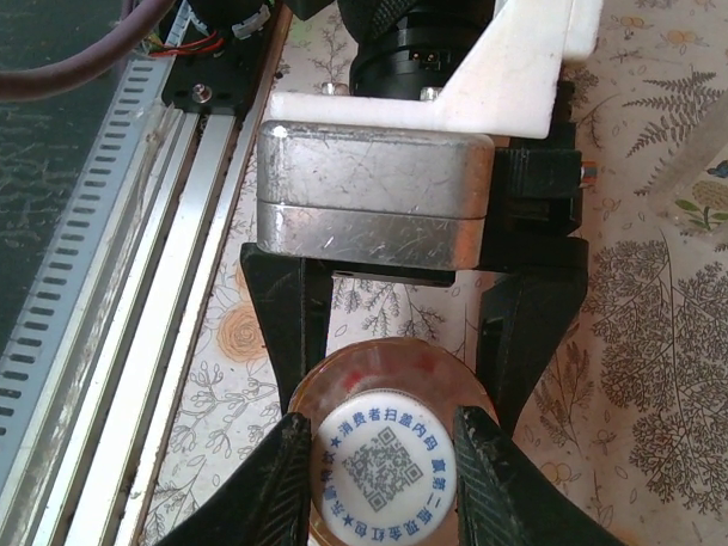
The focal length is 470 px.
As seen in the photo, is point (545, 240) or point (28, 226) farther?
point (28, 226)

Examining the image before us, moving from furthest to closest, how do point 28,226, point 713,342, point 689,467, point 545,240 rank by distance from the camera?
point 28,226 > point 713,342 > point 689,467 > point 545,240

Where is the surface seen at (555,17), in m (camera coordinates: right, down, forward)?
(0.032, -0.043, 0.077)

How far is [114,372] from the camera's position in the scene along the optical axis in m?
0.297

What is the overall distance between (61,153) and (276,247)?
367 mm

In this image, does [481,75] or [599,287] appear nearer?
[481,75]

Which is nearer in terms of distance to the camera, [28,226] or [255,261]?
[255,261]

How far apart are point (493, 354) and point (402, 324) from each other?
134 mm

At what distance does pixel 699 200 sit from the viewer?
0.257m

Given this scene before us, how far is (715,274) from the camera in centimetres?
27.7

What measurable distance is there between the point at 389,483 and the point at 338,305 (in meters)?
0.214

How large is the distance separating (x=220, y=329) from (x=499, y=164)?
0.253 meters

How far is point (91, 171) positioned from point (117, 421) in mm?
190

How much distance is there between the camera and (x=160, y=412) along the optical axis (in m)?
0.283

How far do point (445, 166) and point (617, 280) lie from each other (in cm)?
25.2

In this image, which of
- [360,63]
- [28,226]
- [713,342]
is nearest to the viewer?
[360,63]

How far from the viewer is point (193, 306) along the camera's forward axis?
307 millimetres

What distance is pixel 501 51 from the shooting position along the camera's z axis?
0.079m

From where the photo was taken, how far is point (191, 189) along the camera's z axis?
34.0cm

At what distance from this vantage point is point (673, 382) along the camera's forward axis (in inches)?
10.14

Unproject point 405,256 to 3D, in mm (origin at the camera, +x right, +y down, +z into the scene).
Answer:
(7, -3, 81)

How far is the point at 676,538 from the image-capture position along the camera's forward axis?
23.1cm

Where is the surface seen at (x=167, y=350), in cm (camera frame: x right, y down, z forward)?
(-12.6, 5.0, 29.9)
